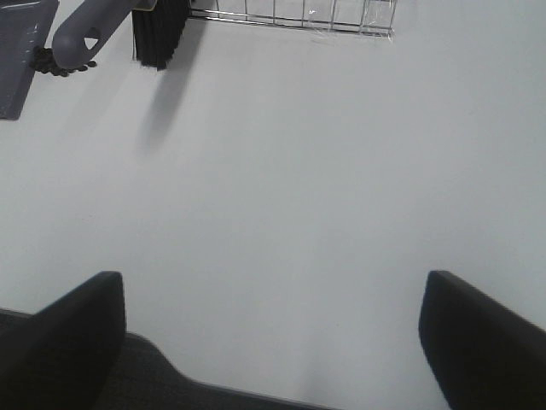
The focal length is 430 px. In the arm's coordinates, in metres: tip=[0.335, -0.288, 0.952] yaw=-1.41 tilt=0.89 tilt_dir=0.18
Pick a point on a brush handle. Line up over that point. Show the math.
Brush handle: pixel (90, 30)
Where the gripper would land: (270, 387)
Offset right in the picture ≈ -0.144 m
Offset up in the picture ≈ 0.248 m
Picture right, in the arm's axes = (cos(yaw), sin(yaw)) = (cos(-1.41), sin(-1.41)) = (0.160, -0.987)
Picture up, in the arm's axes = (-sin(yaw), cos(yaw)) = (0.987, 0.160)
Move = offset right * picture right + offset up * picture up = -0.144 * (0.160, -0.987) + 0.248 * (0.987, 0.160) = (0.222, 0.182) m
New position = tip + move = (0.335, -0.288) + (0.222, 0.182) = (0.557, -0.106) m
Distance to move = sqrt(0.222^2 + 0.182^2) = 0.287 m
Lined up to begin with (within 0.02 m)? 0.287 >= 0.02, so no
